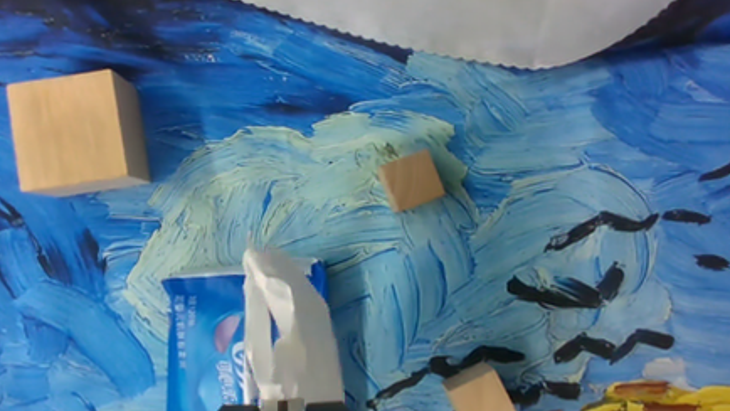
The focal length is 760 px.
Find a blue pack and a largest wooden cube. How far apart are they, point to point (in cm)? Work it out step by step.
Blue pack: at (207, 351), depth ≈ 41.0 cm
Largest wooden cube: at (76, 117), depth ≈ 41.2 cm
Gap across the image ≈ 14.5 cm
Depth gap = 41.2 - 41.0 = 0.2 cm
Straight-line distance = √(gap across the image² + depth gap²) = √(14.5² + 0.2²) = 14.5 cm
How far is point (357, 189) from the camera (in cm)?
46.3
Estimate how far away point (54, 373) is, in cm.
46.0
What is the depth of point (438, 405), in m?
0.457
